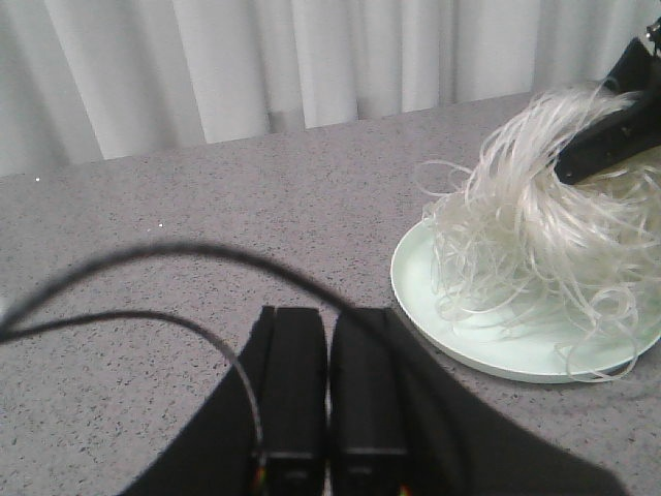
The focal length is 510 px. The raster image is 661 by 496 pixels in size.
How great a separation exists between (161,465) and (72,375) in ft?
1.129

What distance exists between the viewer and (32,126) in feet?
2.194

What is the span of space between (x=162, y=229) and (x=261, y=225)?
100 mm

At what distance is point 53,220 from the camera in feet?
1.769

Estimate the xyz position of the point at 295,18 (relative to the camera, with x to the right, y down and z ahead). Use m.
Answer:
(-0.041, -0.240, 0.591)

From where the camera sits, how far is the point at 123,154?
65.6cm

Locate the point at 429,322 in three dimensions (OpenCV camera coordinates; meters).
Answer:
(0.068, 0.068, 0.351)

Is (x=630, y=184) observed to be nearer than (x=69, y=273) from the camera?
Yes

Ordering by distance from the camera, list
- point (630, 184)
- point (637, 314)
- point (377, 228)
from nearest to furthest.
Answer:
point (630, 184) < point (637, 314) < point (377, 228)

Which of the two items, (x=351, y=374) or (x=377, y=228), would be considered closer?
(x=351, y=374)

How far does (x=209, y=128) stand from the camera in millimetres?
648

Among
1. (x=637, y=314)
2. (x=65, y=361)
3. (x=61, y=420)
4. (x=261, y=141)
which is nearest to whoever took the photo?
(x=637, y=314)

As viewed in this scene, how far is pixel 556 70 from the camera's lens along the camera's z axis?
689 millimetres

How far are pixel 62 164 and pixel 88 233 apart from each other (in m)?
0.259

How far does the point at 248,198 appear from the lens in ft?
1.739

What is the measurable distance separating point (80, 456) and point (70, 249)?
239 mm

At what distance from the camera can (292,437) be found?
0.075 metres

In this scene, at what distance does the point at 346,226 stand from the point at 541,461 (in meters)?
0.406

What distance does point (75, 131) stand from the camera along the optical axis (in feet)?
2.245

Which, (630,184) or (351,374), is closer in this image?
(351,374)

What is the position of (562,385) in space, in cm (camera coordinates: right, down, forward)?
(13.8, 9.6, 30.4)

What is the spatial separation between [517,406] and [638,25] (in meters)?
0.592

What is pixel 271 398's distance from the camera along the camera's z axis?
0.273 feet
